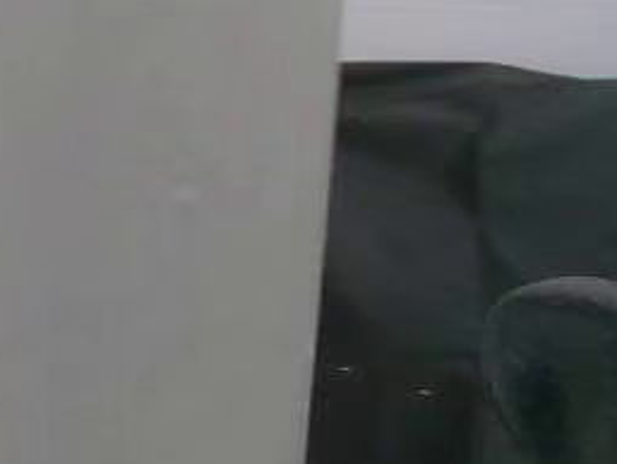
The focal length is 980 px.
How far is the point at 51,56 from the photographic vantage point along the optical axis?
0.05m

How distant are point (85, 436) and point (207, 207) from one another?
16mm

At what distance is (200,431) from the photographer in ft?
0.20

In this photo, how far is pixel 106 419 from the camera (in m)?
0.06

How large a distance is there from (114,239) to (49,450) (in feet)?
0.05

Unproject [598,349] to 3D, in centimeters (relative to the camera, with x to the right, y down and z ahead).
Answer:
(2.3, 1.0, 8.4)

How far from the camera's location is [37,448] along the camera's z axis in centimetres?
5.7

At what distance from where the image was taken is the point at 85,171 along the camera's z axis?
5.2cm

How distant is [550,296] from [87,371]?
0.05 meters

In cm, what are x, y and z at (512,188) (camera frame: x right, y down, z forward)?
(7.6, -1.7, 39.2)

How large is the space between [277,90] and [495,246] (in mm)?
300

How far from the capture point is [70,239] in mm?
53

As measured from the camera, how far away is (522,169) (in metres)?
0.41

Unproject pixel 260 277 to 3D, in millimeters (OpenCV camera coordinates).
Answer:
(-3, 3, 61)

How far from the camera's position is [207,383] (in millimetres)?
60

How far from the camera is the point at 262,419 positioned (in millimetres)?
65

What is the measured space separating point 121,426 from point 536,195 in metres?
0.34

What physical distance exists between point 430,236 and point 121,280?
30.4 centimetres
